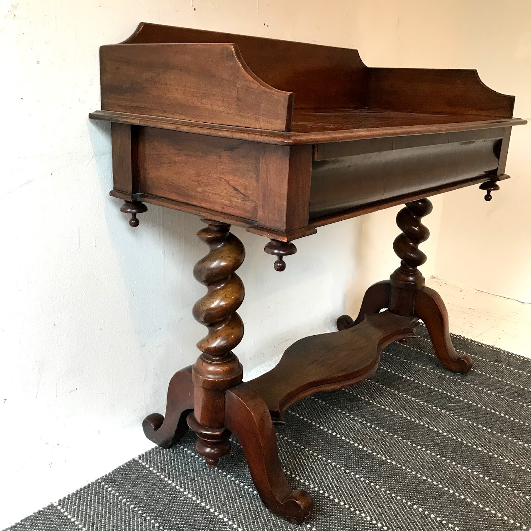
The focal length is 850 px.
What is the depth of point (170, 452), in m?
1.967
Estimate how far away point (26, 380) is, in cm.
177.0
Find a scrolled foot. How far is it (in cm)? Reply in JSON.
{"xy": [263, 453], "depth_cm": 174.1}
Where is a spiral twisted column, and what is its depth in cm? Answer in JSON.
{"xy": [217, 339], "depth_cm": 175.1}
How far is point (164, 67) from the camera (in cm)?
160.2
